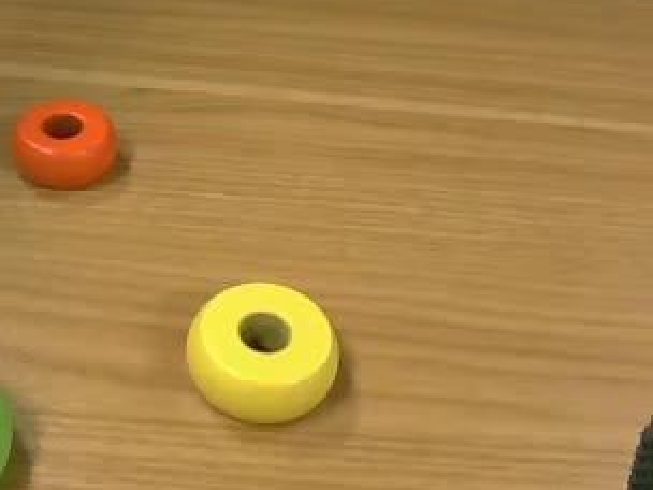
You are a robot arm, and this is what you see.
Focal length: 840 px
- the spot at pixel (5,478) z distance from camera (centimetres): 24.0
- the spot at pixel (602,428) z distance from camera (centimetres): 29.5
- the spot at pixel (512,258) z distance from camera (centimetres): 35.0
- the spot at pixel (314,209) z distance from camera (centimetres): 35.1
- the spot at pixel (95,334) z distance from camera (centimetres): 28.4
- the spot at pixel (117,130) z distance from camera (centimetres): 36.9
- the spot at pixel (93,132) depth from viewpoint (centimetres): 33.3
